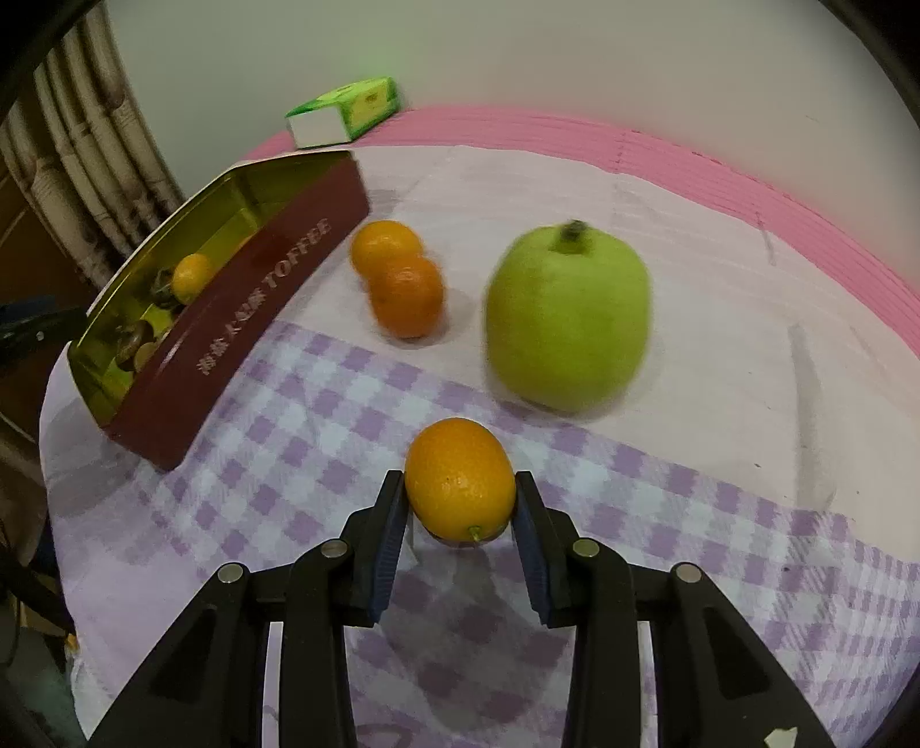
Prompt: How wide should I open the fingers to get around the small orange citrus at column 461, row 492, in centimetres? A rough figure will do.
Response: 3

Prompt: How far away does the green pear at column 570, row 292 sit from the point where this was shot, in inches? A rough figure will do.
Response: 4

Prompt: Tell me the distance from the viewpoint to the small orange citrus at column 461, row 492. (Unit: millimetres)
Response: 96

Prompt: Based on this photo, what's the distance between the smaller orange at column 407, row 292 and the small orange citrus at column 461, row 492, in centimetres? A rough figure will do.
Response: 8

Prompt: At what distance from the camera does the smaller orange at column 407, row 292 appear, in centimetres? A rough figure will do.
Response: 14

